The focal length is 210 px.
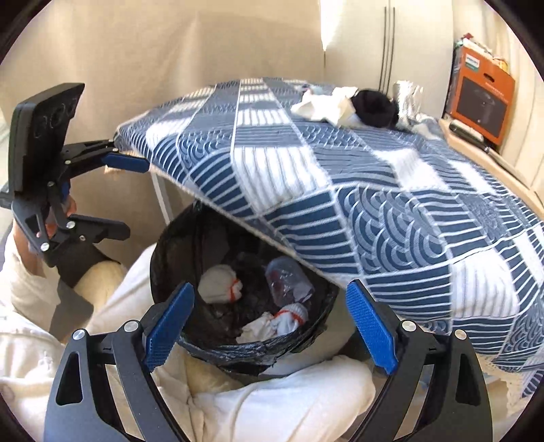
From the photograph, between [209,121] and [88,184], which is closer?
[209,121]

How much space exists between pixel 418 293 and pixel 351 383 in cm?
25.6

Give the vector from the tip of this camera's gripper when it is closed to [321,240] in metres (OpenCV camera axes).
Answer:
(0.043, -0.026, 0.034)

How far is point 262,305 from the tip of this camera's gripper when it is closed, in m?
0.240

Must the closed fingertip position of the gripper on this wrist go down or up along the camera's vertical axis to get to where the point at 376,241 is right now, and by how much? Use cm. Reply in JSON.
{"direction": "up", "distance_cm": 2.6}

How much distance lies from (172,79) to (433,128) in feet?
2.166

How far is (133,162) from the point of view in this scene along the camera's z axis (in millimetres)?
191

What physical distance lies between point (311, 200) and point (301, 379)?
1.073 ft

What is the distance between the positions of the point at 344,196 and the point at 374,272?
63 millimetres

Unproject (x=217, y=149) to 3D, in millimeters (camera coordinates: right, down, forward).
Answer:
(-50, -79, 199)

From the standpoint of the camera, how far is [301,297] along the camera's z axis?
0.320 metres

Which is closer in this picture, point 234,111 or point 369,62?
point 234,111

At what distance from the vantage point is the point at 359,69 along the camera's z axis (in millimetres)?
1125

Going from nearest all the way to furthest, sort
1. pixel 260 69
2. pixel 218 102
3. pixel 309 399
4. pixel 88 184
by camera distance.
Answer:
pixel 309 399 < pixel 218 102 < pixel 88 184 < pixel 260 69

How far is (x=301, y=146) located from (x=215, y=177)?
92mm

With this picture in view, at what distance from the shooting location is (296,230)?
176mm

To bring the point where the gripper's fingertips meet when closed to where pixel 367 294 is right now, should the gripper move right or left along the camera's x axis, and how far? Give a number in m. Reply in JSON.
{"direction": "right", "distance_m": 0.048}

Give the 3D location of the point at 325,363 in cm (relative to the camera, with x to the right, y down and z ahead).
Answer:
(11.0, 25.5, 32.0)

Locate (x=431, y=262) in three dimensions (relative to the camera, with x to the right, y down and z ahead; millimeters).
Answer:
(114, 24, 110)

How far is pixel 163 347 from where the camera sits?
0.069 metres

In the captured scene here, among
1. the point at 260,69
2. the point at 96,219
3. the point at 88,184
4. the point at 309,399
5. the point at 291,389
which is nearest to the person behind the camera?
the point at 96,219

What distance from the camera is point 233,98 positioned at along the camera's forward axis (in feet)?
1.270

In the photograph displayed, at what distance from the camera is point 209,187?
0.217 m

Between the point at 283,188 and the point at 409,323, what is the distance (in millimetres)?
129

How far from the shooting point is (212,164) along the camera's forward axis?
0.199 m

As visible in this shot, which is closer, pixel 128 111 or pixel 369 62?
pixel 128 111

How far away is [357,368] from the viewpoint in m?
0.293
